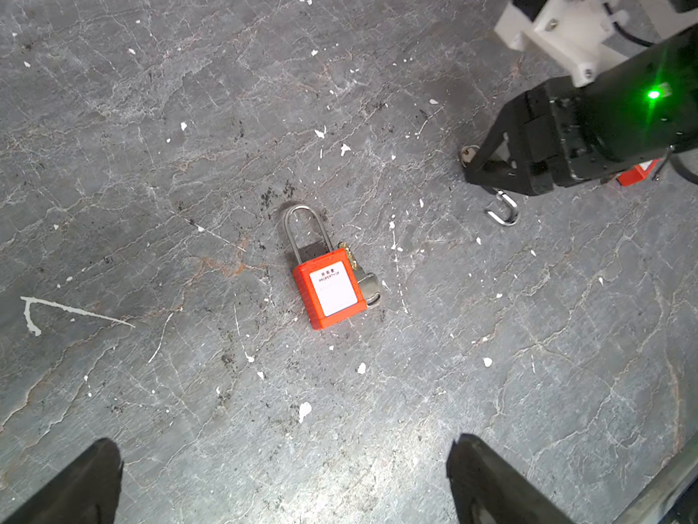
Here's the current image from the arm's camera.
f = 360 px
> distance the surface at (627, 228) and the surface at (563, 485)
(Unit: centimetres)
25 centimeters.
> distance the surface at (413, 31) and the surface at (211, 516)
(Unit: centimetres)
42 centimeters.
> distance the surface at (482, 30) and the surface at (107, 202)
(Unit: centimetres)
41 centimeters.
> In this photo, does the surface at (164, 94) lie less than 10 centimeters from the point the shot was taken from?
No.
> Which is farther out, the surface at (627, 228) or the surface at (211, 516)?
The surface at (627, 228).
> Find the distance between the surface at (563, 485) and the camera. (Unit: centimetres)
33 centimeters.
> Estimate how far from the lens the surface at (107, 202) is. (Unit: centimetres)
23 centimeters.
